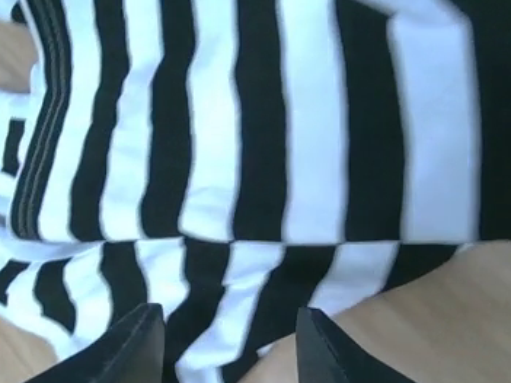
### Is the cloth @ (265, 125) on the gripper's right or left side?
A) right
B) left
A)

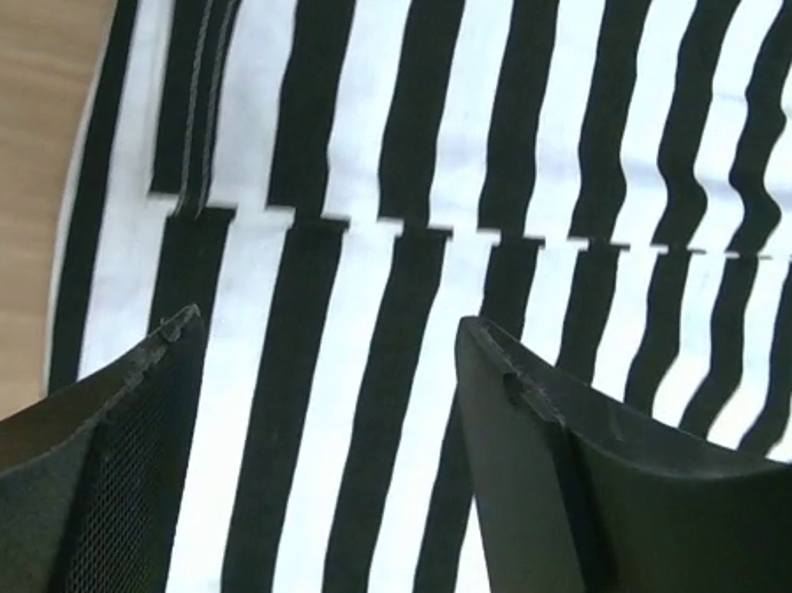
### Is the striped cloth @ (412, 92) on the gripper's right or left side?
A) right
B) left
A)

